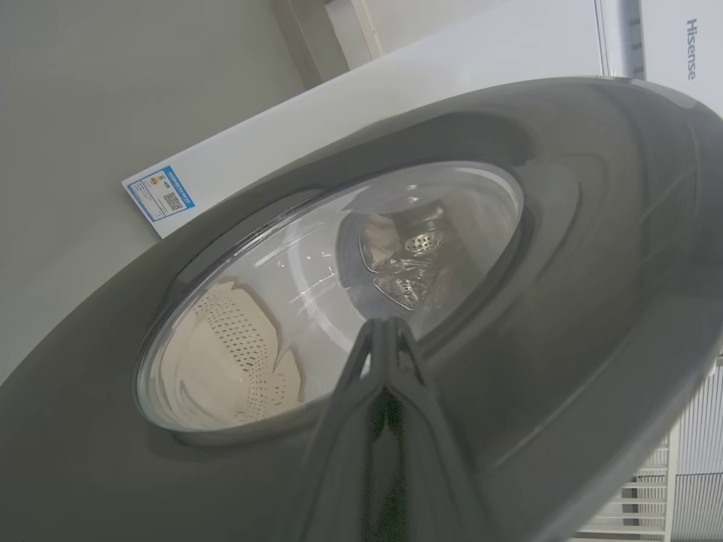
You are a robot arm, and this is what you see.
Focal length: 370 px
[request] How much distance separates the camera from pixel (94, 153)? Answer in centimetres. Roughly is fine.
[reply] 56cm
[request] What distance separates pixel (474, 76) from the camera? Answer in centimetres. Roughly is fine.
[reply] 34cm
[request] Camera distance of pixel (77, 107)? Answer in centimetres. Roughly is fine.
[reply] 55cm
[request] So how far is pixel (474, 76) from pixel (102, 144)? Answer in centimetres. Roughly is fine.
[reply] 56cm
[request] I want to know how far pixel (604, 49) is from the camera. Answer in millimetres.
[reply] 295mm
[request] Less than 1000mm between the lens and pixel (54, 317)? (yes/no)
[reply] yes
